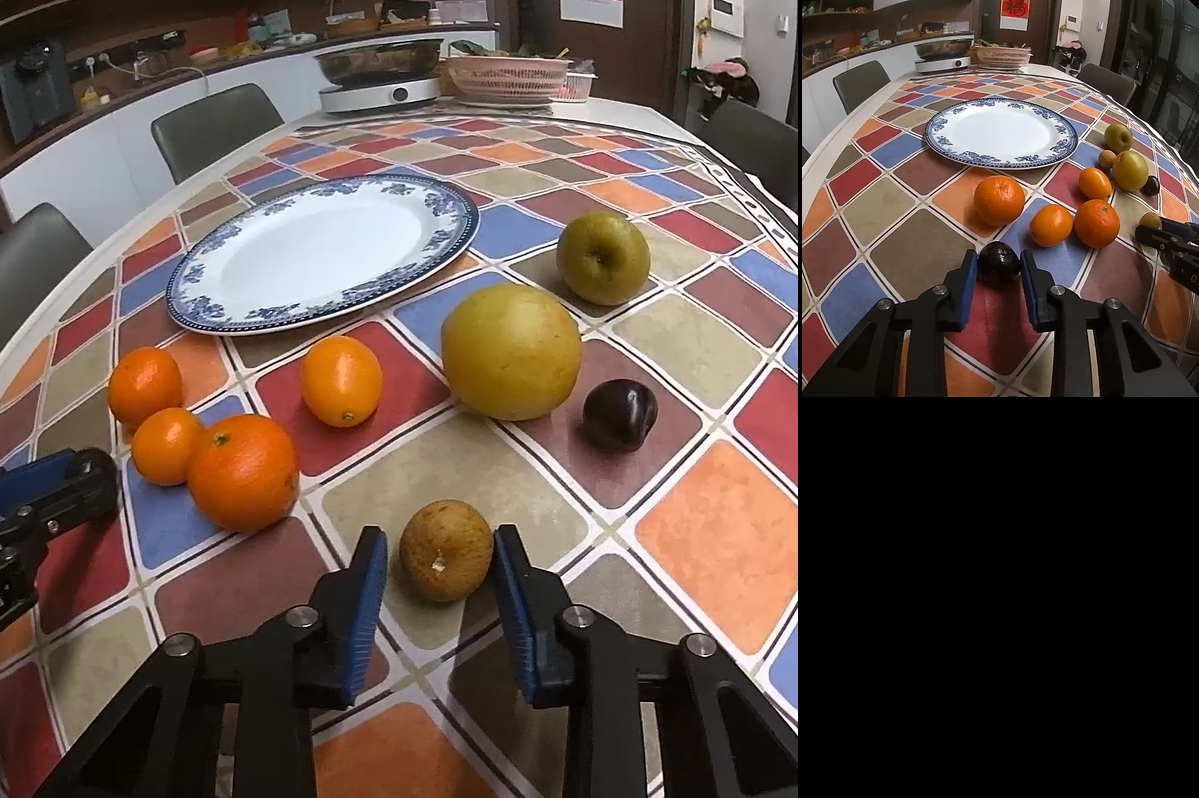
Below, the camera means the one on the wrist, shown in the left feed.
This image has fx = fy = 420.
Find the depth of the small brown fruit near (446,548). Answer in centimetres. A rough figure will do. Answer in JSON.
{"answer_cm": 11}
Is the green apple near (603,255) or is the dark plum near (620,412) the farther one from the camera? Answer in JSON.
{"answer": "green apple"}
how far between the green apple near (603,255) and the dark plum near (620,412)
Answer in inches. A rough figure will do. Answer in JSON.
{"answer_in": 4}
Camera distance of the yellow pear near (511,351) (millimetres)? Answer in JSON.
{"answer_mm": 130}
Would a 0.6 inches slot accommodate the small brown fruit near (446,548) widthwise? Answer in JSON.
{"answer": false}
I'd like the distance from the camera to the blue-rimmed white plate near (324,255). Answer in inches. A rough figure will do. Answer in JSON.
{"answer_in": 10}
